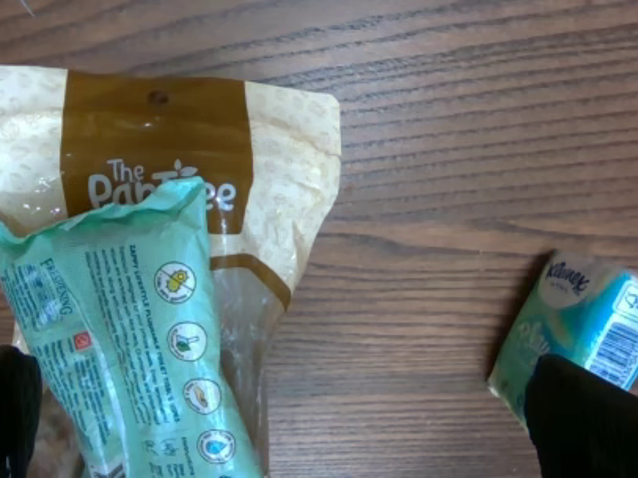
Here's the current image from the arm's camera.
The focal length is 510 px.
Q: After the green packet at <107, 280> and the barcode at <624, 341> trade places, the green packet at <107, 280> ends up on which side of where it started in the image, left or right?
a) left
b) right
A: b
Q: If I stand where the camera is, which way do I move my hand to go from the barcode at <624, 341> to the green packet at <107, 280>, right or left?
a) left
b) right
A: a
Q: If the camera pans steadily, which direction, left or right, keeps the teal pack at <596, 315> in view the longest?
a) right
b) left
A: a
